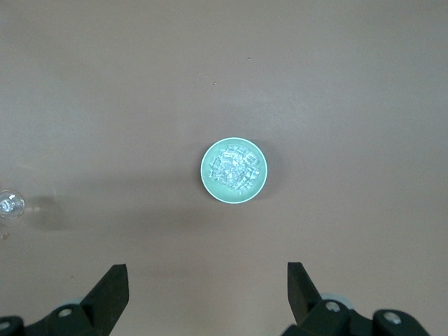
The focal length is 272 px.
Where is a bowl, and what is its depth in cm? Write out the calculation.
Location: (206, 171)
Edges: (200, 170), (267, 170)
Apparent span = 267 - 200 = 67 px
Physical span ~ 13.8 cm
Depth = focal length * physical span / apparent span = 272 * 13.8 / 67 = 56.0 cm
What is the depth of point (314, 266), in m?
0.620
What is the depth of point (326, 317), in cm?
9.7
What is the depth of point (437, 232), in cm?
60.3
